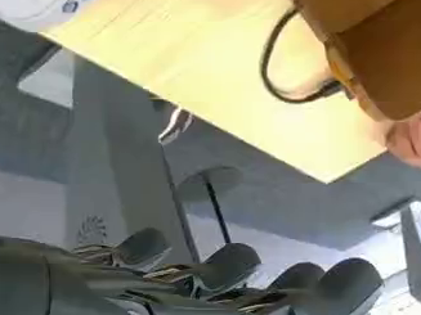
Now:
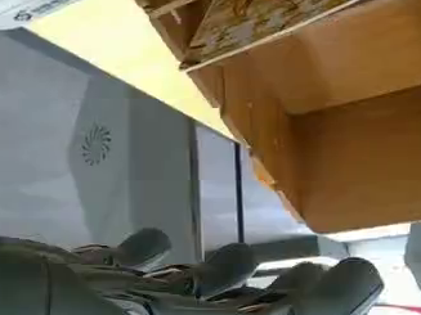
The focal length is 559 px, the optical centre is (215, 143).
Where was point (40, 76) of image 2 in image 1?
[10, 197]
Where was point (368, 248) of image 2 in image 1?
hidden
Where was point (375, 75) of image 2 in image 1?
out of view
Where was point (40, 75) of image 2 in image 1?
[9, 196]
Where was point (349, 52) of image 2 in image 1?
out of view
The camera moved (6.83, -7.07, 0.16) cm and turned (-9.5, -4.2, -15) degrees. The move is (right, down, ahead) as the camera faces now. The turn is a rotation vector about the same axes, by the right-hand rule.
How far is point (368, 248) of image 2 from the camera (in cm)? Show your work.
Match in image 1: hidden, so can't triangulate
Depth ≈ 583.8 cm
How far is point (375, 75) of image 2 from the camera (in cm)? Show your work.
Match in image 1: out of view, so can't triangulate
Depth ≈ 25.2 cm
